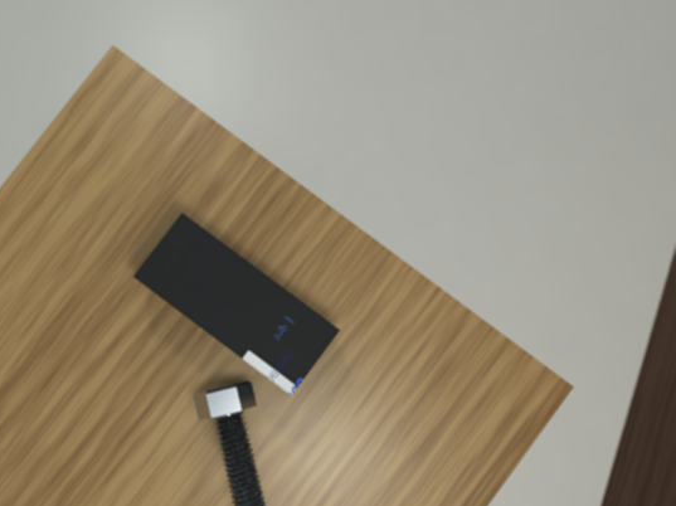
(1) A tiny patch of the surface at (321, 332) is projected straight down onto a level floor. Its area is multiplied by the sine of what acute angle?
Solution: 90°
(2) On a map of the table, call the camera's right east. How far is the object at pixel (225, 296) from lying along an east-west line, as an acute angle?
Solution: 36°
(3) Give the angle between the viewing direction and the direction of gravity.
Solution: 9°
